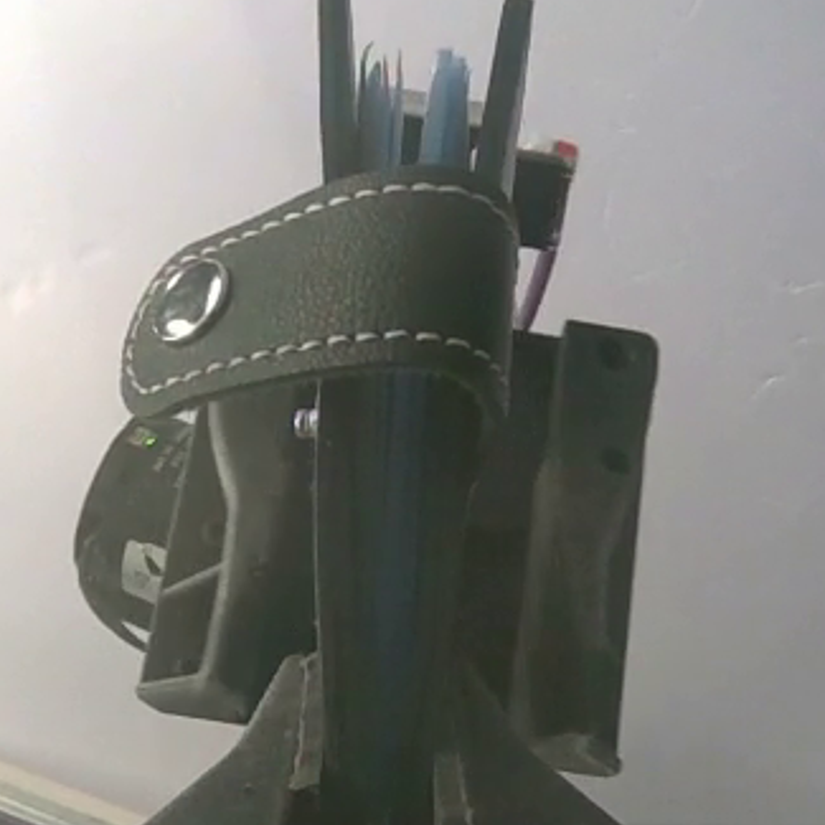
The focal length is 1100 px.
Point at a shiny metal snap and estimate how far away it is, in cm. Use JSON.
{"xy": [196, 293], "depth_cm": 11.4}
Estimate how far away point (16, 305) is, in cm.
77.5
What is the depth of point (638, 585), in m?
0.74
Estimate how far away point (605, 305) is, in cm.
70.2
